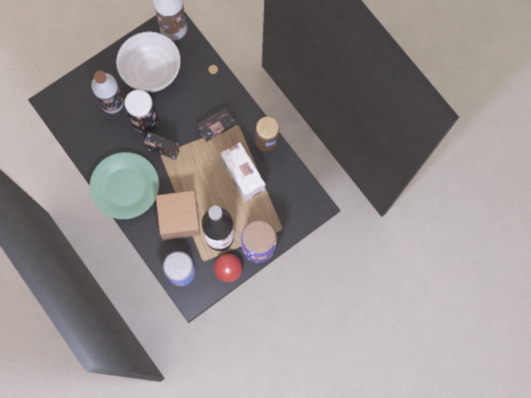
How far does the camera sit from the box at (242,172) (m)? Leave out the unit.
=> 2.10
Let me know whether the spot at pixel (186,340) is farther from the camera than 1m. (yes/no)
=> yes
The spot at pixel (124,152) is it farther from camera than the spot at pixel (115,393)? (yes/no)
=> no
